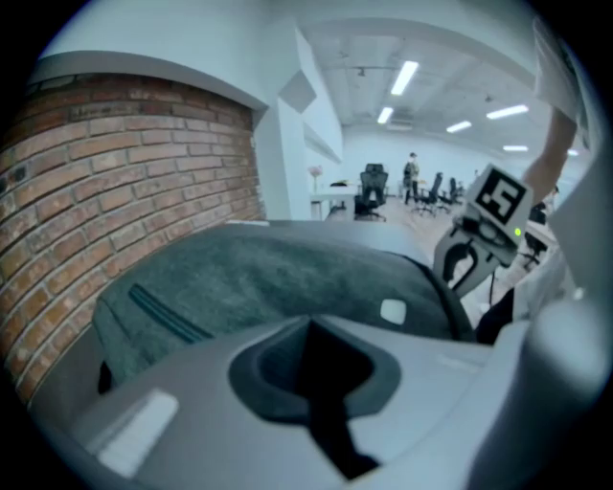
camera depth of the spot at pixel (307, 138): 5.1 ft
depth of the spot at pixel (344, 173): 14.5 ft
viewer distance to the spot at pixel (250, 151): 2.5 ft
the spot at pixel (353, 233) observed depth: 1.6 ft
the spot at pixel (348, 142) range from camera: 13.0 ft
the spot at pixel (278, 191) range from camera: 2.9 ft
